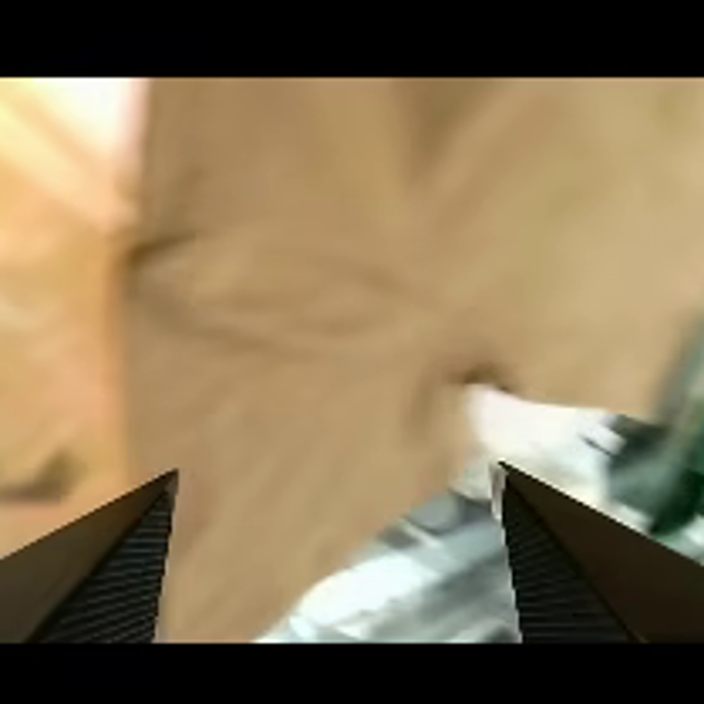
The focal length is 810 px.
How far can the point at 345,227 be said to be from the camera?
324mm

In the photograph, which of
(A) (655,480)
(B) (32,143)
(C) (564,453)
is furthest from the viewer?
(A) (655,480)

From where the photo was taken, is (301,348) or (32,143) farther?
(301,348)

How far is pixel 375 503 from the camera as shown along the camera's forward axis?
432 mm

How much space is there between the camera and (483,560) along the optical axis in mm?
582

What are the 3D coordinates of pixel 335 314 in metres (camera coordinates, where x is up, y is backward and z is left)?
(0.016, -0.346, 0.007)

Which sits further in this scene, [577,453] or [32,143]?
[577,453]

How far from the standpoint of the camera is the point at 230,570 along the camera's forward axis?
1.206 feet

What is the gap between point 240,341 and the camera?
31.1 centimetres

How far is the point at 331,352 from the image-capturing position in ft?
1.164

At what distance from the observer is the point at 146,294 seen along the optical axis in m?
0.269

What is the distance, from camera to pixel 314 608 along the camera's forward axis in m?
0.428

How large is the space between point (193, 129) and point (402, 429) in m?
0.219

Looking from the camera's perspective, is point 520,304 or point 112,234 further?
point 520,304

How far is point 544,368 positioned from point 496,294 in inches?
4.42

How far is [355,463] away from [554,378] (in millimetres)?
205

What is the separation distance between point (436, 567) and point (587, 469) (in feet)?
0.812

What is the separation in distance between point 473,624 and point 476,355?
0.826 ft

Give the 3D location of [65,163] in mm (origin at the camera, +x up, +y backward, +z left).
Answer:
(54, -229, 81)

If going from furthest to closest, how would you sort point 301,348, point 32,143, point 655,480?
point 655,480 → point 301,348 → point 32,143

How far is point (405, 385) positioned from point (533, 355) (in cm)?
13.4

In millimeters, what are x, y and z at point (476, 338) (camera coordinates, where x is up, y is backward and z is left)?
(7, -445, -68)

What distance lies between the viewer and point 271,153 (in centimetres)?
27.9
